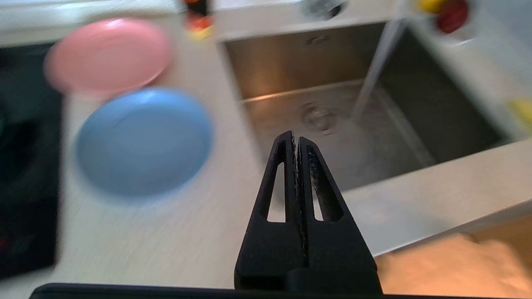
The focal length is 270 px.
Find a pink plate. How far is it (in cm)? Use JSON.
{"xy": [109, 53], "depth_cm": 51.8}
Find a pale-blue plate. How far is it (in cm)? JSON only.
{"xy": [143, 139], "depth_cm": 43.8}
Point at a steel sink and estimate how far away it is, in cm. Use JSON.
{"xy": [436, 104], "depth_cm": 65.4}
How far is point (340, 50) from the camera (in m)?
0.702
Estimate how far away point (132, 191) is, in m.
0.387
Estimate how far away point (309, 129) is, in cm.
72.9
